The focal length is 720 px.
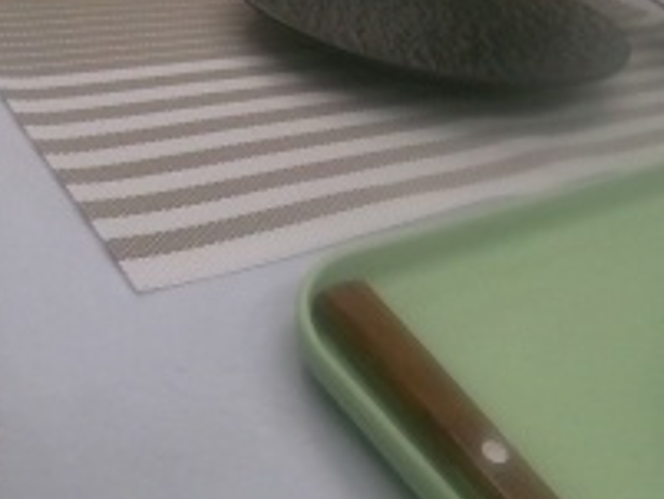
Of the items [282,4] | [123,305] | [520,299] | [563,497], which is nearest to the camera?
[563,497]

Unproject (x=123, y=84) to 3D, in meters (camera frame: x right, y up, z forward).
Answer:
(-0.089, 0.070, 0.302)

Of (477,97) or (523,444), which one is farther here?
(477,97)

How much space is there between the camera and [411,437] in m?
0.167

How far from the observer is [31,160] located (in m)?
0.241

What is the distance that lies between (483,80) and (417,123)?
37mm

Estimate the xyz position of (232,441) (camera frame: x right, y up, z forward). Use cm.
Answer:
(-2.3, -4.4, 16.1)

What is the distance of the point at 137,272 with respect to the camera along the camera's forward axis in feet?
0.663

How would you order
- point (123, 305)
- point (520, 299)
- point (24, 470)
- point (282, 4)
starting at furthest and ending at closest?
point (282, 4), point (520, 299), point (123, 305), point (24, 470)

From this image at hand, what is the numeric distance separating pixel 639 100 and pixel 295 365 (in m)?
0.289

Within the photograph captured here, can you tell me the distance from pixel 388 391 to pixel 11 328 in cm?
9.6

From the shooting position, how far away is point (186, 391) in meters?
0.171

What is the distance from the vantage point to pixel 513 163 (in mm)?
307

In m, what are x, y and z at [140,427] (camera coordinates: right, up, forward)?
(-0.044, -0.041, 0.158)

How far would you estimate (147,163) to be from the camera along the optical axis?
25.3 cm

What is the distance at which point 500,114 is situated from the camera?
13.74 inches

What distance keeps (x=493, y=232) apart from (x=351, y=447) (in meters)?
0.106

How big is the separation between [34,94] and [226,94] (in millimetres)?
80

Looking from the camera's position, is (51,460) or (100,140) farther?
(100,140)

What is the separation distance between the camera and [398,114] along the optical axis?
32.8 centimetres

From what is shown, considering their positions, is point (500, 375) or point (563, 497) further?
point (500, 375)

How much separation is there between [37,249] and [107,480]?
3.33 inches

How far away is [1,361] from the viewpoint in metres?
0.165
